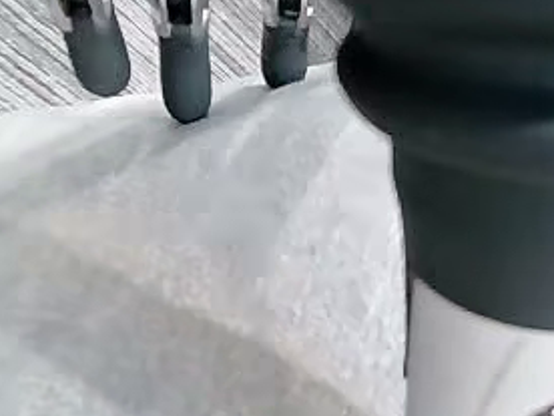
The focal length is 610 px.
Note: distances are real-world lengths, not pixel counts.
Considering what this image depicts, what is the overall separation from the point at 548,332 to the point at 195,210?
96mm

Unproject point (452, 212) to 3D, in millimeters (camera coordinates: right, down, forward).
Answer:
(19, 0, 64)

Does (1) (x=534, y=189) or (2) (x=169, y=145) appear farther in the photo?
(2) (x=169, y=145)

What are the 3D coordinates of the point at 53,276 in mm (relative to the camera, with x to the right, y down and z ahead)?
(-52, 16, 141)

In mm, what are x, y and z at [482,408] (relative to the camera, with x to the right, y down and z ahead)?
(25, 25, 73)

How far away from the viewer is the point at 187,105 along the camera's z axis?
17.7 cm

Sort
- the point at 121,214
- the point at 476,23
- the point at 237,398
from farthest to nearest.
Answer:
1. the point at 121,214
2. the point at 237,398
3. the point at 476,23

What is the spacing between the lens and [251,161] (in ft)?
0.52

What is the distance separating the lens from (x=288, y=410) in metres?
0.11

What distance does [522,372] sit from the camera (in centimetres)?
7.0

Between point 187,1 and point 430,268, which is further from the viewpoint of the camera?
point 187,1

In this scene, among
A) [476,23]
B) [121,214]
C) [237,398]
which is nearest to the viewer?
[476,23]

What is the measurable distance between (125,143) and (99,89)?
21 millimetres

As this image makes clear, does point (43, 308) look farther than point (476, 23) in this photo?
Yes

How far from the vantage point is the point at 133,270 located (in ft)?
0.44

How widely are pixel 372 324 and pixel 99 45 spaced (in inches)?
3.78

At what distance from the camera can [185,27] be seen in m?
0.16

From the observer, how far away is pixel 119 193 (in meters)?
0.16

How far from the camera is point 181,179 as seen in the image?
0.16 metres

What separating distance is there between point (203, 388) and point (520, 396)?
0.06 meters

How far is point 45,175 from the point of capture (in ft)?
0.57

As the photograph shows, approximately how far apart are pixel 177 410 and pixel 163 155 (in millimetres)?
78

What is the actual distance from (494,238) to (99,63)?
123mm
